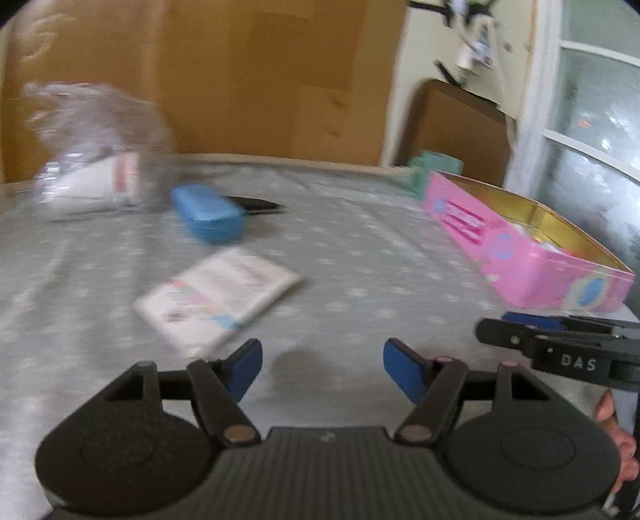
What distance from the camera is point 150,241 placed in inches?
10.60

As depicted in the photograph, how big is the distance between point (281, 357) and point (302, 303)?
58mm

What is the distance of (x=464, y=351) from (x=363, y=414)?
0.332 ft

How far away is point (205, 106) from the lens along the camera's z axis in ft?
1.27

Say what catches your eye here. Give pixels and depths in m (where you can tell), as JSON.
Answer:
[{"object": "blue case", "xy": [208, 212], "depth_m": 0.272}, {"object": "flat white tissue packet", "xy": [218, 296], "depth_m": 0.201}, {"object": "crumpled clear plastic bag", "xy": [92, 160]}, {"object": "pink tin box", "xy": [528, 264], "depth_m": 0.248}]

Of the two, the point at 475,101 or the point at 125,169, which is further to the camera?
the point at 475,101

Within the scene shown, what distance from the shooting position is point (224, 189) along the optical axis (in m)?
0.44

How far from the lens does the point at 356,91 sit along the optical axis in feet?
1.49

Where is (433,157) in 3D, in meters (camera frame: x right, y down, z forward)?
(0.204, -0.222, 0.522)

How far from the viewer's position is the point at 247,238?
1.007ft

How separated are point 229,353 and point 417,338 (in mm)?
134

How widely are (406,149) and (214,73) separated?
1.253 feet

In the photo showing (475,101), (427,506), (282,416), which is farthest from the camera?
(475,101)

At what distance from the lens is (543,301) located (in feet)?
0.88

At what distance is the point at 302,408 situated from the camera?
0.15 meters

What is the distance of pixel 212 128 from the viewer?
41.5cm

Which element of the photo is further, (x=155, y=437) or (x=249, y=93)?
(x=249, y=93)

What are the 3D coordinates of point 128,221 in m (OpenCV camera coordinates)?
(-0.245, -0.062, 0.301)
